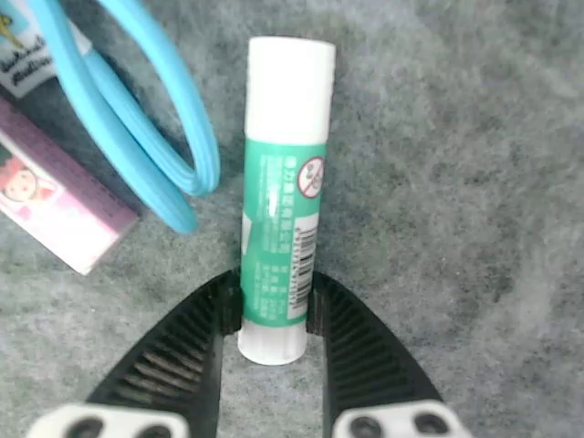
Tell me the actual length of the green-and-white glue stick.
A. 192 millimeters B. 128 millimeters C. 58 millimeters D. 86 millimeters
D
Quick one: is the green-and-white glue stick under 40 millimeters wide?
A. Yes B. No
A
